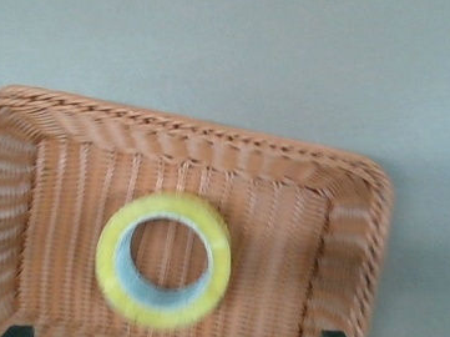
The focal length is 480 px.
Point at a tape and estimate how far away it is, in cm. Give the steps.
Position in the image: (147, 305)
Endpoints: (163, 192), (163, 328)
Apparent span = 328 - 192 = 136 px
Actual span ~ 11.5 cm
Depth = focal length * actual span / apparent span = 480 * 11.5 / 136 = 40.6 cm
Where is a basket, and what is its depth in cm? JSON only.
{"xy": [56, 161], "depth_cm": 45.0}
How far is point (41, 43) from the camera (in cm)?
44.8
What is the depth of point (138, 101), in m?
0.447
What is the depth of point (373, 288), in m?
0.384
